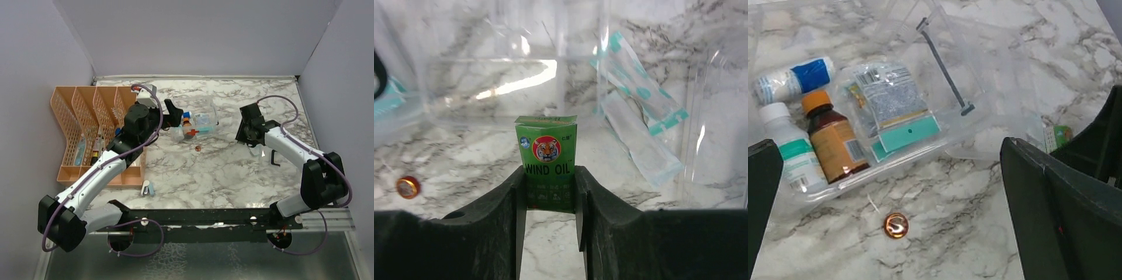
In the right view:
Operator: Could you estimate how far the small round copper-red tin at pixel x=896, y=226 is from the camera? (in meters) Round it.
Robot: 0.40 meters, roughly.
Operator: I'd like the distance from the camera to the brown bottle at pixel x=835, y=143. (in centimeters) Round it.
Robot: 37 centimeters, roughly.
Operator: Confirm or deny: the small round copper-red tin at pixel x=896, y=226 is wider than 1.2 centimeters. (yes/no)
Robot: yes
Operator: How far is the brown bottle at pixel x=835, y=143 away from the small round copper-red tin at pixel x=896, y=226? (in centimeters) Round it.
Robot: Estimated: 11 centimeters.
